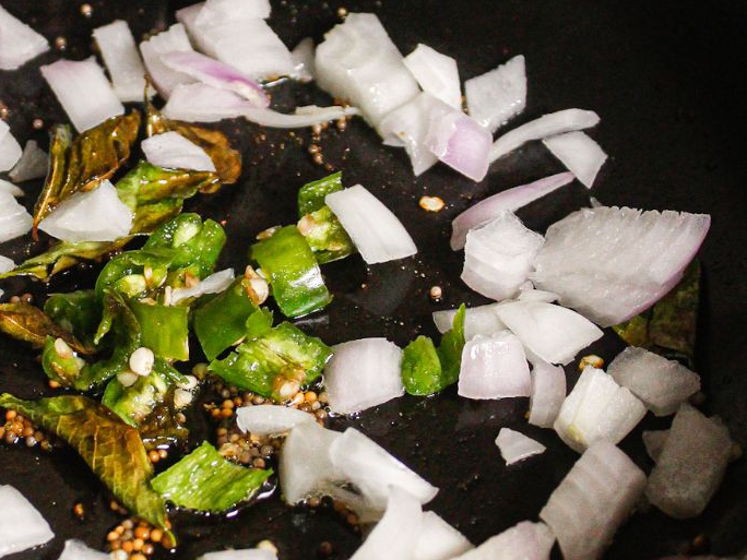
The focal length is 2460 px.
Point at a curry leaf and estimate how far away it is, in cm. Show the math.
Location: (101, 449)
Endpoints: (7, 393), (173, 534)
Size in the image = sqrt((173 - 7)^2 + (534 - 393)^2) = 218 px
True size ≈ 2.9 cm
Distance = focal length * true size / size in the image = 2460 * 2.9 / 218 = 32.7 cm
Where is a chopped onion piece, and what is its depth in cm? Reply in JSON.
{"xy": [592, 507], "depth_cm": 31.4}
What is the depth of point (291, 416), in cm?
32.6
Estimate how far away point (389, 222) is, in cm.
35.3
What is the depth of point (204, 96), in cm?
37.0
